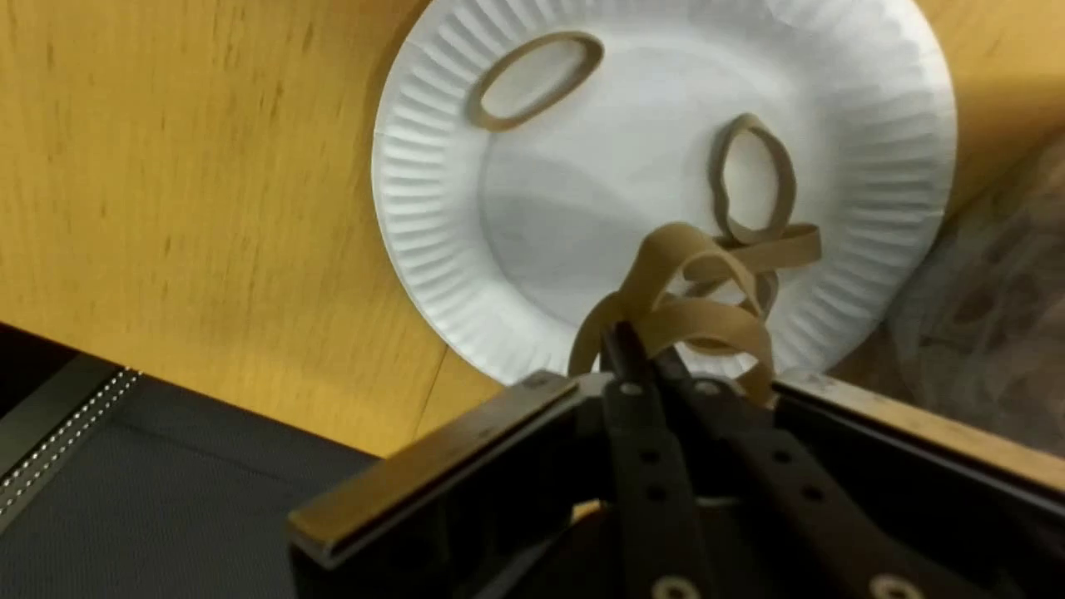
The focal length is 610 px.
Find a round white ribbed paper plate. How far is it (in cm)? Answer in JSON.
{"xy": [519, 209], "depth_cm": 27.3}
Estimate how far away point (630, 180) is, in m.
0.257
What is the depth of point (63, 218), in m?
0.322
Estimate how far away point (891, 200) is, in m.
0.236
